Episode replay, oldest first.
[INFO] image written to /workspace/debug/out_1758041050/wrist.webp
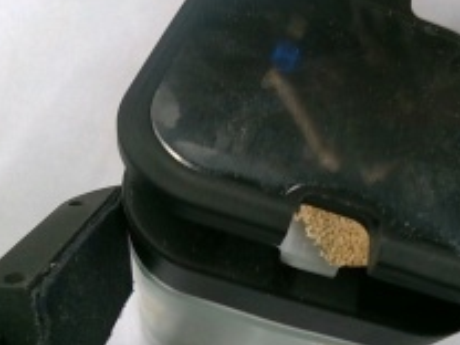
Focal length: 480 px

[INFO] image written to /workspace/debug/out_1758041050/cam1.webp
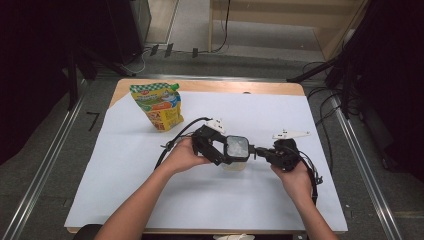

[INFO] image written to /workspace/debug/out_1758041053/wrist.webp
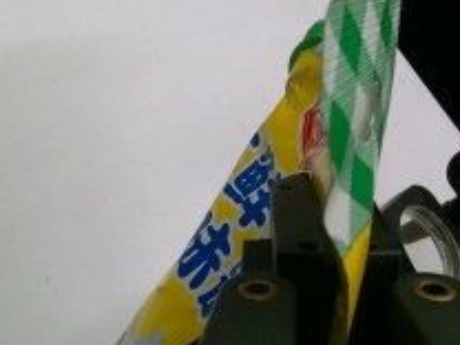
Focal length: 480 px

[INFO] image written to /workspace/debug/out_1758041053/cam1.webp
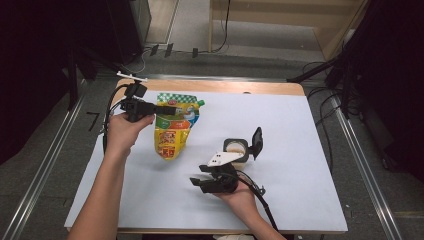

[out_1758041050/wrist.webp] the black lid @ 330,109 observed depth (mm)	82
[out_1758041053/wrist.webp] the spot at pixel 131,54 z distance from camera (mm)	344
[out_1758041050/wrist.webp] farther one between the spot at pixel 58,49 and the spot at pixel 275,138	spot at pixel 58,49
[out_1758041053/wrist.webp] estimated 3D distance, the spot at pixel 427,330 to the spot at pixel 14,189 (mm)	239
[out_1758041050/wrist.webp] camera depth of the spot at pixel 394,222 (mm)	70
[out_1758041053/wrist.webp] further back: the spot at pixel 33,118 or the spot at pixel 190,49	spot at pixel 190,49
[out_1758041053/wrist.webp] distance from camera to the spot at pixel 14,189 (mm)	257
